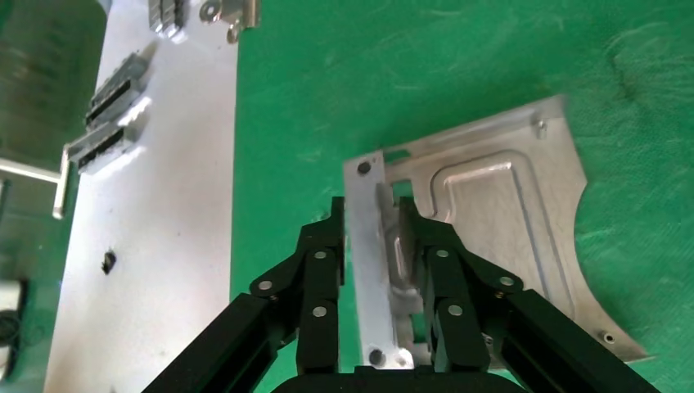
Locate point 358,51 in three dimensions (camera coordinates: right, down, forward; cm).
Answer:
(0.7, -10.3, 24.3)

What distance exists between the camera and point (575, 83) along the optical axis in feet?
0.57

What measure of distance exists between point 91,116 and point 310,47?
575mm

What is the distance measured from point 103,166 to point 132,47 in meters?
0.24

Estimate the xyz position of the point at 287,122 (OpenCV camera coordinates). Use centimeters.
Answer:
(-4.3, -5.6, 25.6)

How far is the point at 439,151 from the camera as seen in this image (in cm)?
19.3

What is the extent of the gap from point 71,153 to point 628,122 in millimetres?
783

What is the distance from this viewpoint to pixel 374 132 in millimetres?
220

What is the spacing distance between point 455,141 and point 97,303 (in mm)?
572

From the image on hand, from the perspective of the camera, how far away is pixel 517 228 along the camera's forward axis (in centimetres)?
16.6

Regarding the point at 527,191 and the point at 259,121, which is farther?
the point at 259,121

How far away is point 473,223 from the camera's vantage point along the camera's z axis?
17.5 cm

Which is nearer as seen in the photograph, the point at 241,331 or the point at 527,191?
the point at 241,331

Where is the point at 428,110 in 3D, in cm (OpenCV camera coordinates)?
(4.7, -5.2, 20.7)

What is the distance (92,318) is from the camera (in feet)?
1.70

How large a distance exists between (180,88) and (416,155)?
1.611 ft

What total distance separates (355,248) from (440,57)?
5.01 inches

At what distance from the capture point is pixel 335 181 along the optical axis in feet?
0.73

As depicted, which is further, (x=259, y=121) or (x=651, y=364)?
(x=259, y=121)

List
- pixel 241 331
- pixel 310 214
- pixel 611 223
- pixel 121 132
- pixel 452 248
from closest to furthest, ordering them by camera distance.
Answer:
pixel 241 331
pixel 452 248
pixel 611 223
pixel 310 214
pixel 121 132

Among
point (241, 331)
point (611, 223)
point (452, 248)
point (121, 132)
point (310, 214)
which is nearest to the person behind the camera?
point (241, 331)

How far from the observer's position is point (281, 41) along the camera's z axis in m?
0.28

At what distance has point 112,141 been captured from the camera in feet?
1.90
